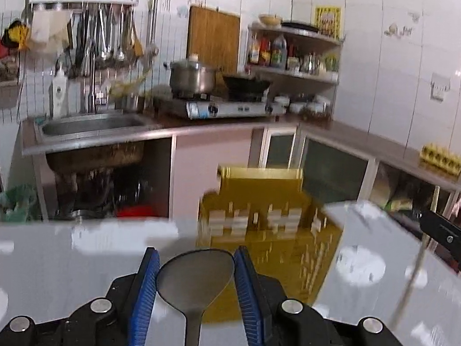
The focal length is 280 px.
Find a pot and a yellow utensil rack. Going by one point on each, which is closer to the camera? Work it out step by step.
Pot: at (192, 76), depth ≈ 129.0 cm
Yellow utensil rack: at (265, 225), depth ≈ 33.4 cm
Depths: 33.4 < 129.0
Closer to the camera: yellow utensil rack
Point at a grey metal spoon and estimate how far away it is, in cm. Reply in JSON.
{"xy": [195, 283], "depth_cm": 11.8}
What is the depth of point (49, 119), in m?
1.197
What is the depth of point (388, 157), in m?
1.182
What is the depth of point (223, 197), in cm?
31.0
